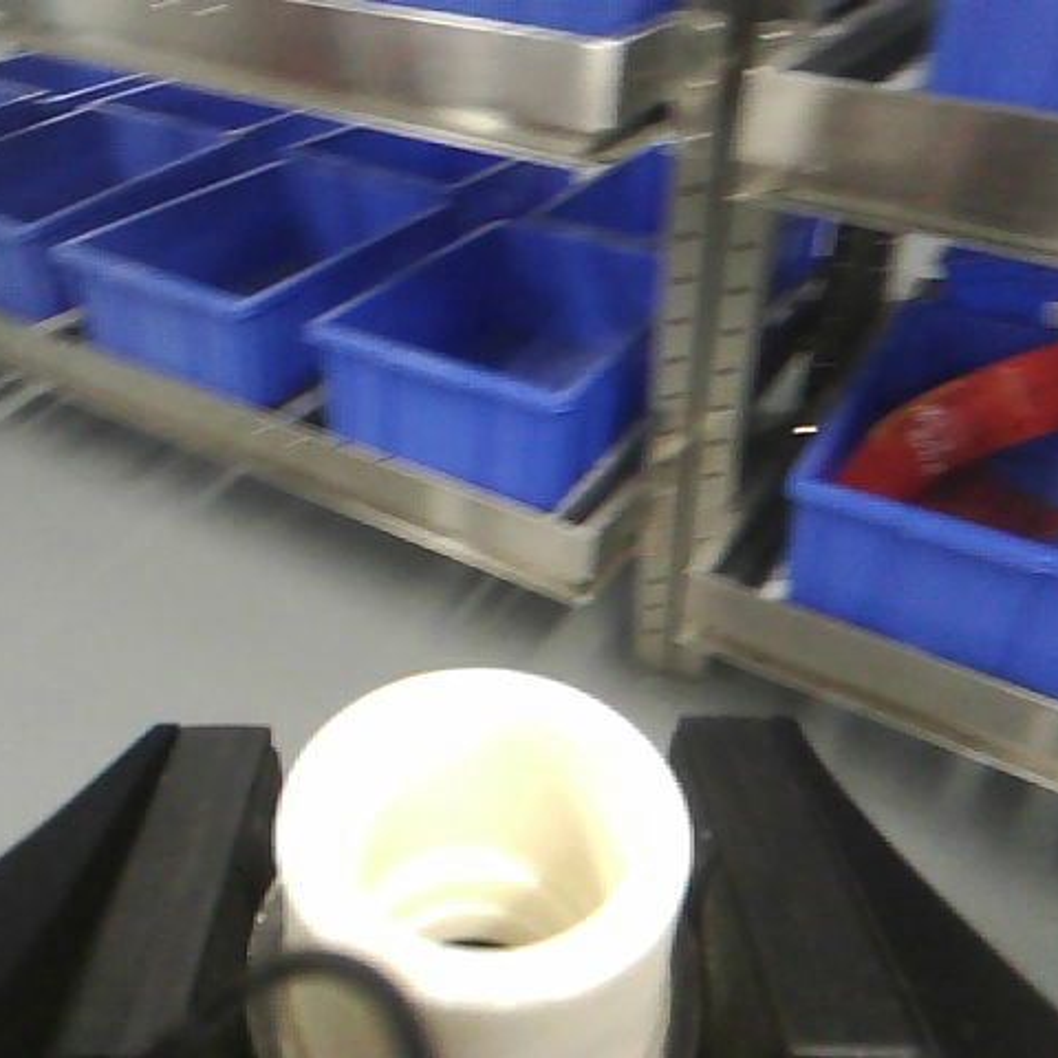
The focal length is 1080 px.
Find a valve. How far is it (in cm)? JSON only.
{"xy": [435, 803], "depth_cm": 12.8}
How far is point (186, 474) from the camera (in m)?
1.962
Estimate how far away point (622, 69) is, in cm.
91.5
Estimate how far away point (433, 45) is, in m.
0.967
